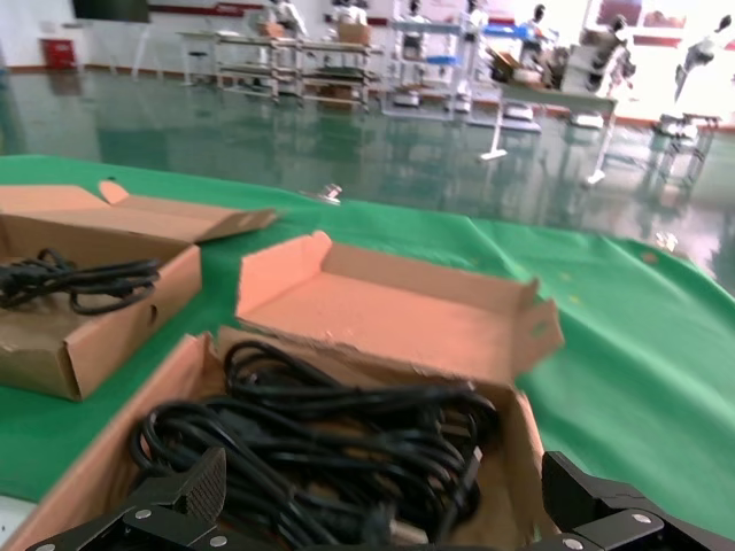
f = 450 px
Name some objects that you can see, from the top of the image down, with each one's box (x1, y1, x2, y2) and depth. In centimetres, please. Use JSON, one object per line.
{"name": "humanoid robot", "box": [393, 0, 431, 107], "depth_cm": 421.9}
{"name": "humanoid robot", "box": [446, 0, 489, 112], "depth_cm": 383.3}
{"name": "humanoid robot", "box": [504, 5, 557, 123], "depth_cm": 354.6}
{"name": "humanoid robot", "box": [674, 15, 734, 101], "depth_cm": 356.6}
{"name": "humanoid robot", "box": [570, 15, 636, 130], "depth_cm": 263.3}
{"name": "cardboard box", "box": [260, 22, 285, 38], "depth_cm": 437.5}
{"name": "cardboard box", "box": [338, 23, 371, 46], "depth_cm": 417.3}
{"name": "white folding table", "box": [177, 31, 217, 86], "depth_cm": 482.3}
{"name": "red box", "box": [40, 39, 77, 70], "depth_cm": 488.5}
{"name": "cardboard box", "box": [490, 51, 521, 83], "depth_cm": 275.1}
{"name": "white folding table", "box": [480, 84, 618, 186], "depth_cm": 269.1}
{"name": "cardboard box", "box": [319, 85, 354, 110], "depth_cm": 448.0}
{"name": "cardboard box", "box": [0, 181, 276, 401], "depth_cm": 30.8}
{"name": "cardboard box", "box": [235, 232, 563, 387], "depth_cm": 44.6}
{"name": "black cable bundle", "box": [0, 249, 160, 316], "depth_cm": 39.8}
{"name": "cardboard box", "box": [3, 328, 556, 551], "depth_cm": 27.3}
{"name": "black cable bundle", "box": [131, 341, 498, 549], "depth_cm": 27.2}

